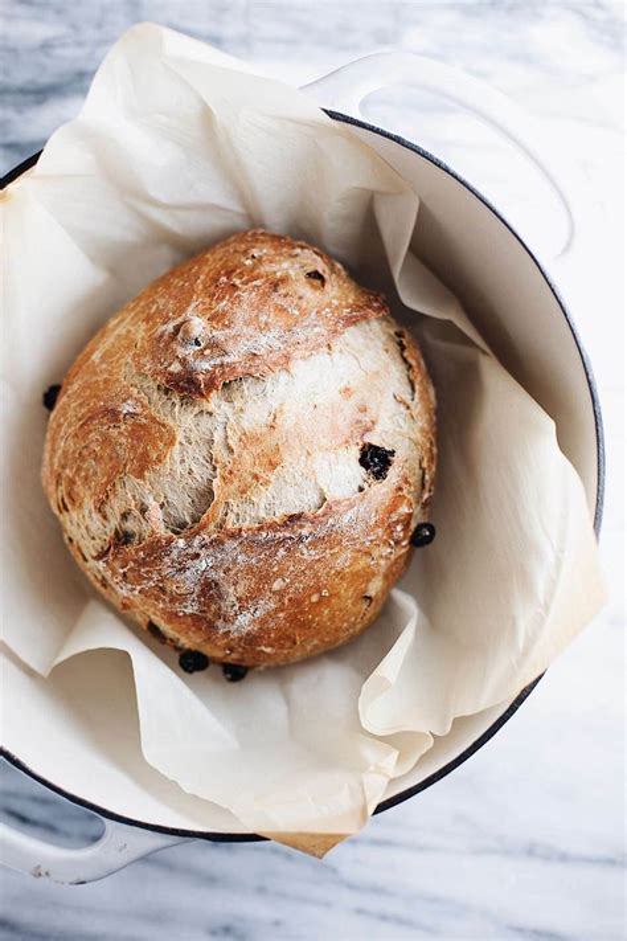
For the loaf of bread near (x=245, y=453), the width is 16.5 centimeters.
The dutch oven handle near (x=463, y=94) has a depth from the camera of 57.9 centimeters.
